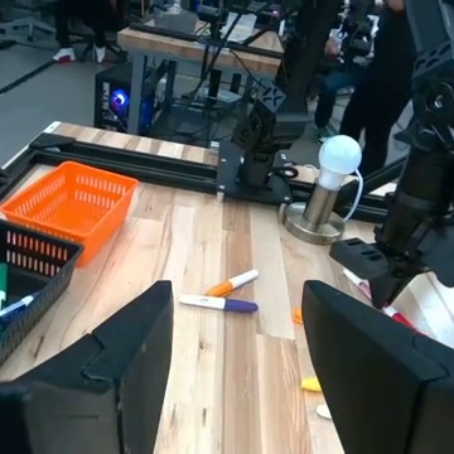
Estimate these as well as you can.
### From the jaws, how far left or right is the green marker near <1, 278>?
22.7 centimeters to the left

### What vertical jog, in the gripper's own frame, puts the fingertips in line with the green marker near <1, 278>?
14.0 centimeters down

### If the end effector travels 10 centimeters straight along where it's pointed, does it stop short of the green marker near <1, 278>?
yep

